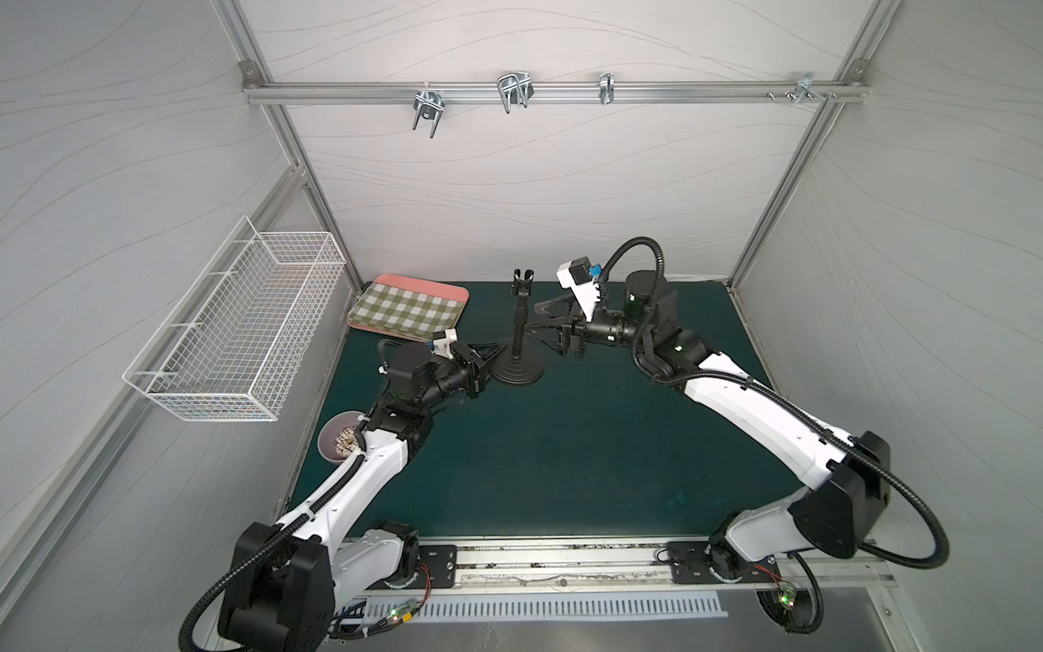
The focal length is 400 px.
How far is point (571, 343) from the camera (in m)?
0.609
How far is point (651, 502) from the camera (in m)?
0.834
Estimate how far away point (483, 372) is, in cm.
69.7
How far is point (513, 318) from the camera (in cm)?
67.3
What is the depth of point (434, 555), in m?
0.772
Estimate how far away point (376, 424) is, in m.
0.595
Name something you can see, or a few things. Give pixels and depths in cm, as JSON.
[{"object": "black round stand base", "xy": [511, 372], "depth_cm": 72.4}, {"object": "white wire basket", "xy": [238, 342], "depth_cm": 70.4}, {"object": "aluminium base rail", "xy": [479, 569], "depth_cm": 76.8}]
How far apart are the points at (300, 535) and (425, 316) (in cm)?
76.6
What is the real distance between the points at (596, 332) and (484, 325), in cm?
57.8
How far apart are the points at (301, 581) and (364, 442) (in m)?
0.179
